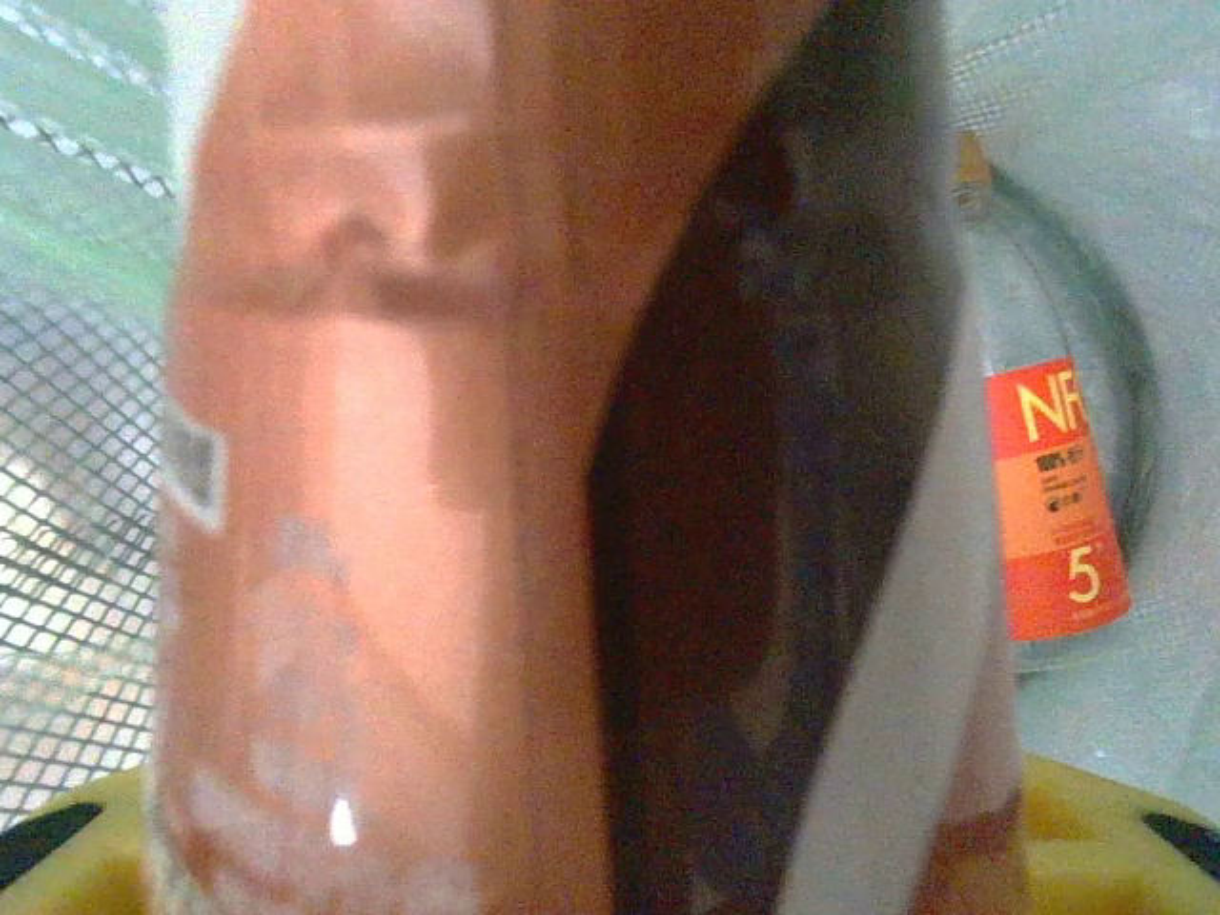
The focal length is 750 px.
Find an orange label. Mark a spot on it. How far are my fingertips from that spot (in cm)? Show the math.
Where the fingertips would meet: pixel (617, 725), depth: about 9.4 cm
Orange label: pixel (1064, 580), depth: about 20.3 cm
Ahead = object depth - fingertip depth = 20.3 - 9.4 = 10.9 cm
Right of the fingertips: about 12.4 cm
Down from the fingertips: about 0.0 cm
Straight-line distance = sqrt(ahead^2 + right^2 + down^2) = sqrt(10.9^2 + 12.4^2 + 0.0^2) = 16.5 cm
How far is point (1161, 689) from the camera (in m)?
0.255
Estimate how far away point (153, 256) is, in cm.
29.5
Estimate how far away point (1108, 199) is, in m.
0.211
